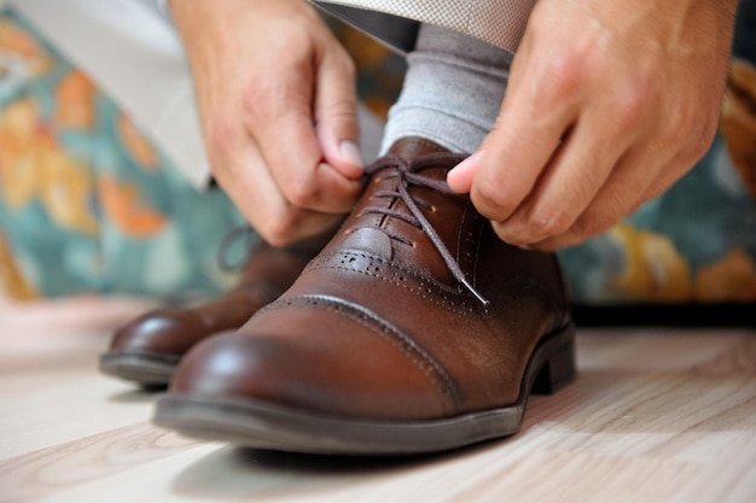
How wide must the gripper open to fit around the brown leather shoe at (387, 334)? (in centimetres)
10.4 cm
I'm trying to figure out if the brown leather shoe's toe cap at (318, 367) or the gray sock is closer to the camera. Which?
the brown leather shoe's toe cap
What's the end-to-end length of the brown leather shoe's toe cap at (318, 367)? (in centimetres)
10.3 cm
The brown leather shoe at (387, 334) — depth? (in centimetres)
55.3 cm
